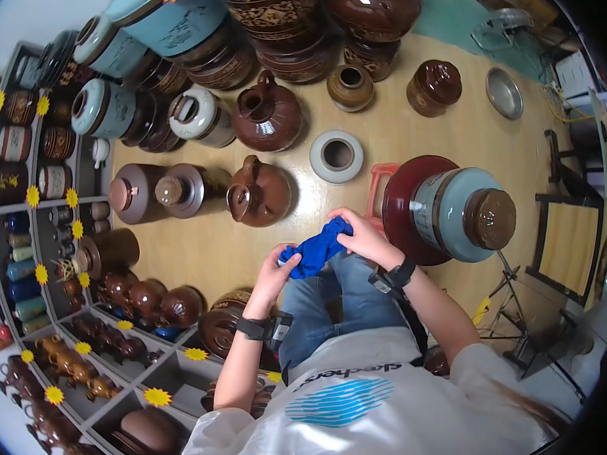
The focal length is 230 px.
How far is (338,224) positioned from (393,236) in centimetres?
34.1

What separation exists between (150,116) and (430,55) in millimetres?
1596

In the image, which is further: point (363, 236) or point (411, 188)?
point (411, 188)

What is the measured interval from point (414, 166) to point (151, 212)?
1.145 meters

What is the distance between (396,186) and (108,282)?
6.561 feet

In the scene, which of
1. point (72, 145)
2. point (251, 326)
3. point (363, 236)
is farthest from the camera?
point (72, 145)

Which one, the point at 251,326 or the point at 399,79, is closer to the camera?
the point at 251,326

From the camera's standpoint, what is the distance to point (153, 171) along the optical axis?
3.178ft

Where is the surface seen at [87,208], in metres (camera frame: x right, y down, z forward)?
(-1.613, -0.127, 1.187)

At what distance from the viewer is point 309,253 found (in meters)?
0.421

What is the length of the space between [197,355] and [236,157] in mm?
1125

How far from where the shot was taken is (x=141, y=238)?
137.7 centimetres

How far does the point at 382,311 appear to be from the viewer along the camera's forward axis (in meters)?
0.490

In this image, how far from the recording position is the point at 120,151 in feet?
4.346

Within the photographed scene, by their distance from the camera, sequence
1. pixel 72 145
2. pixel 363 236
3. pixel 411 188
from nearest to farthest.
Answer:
pixel 363 236 < pixel 411 188 < pixel 72 145

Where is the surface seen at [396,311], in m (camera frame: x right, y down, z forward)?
(0.217, 0.191, 0.484)

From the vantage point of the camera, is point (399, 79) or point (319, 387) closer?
point (319, 387)

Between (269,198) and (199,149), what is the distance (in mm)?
624

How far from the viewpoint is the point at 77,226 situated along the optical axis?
1063 mm

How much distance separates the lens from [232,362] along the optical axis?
0.326 m

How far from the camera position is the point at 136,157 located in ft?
4.557

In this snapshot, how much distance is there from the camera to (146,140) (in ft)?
3.134

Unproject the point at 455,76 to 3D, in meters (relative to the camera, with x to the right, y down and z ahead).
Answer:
(0.692, -0.643, 0.697)
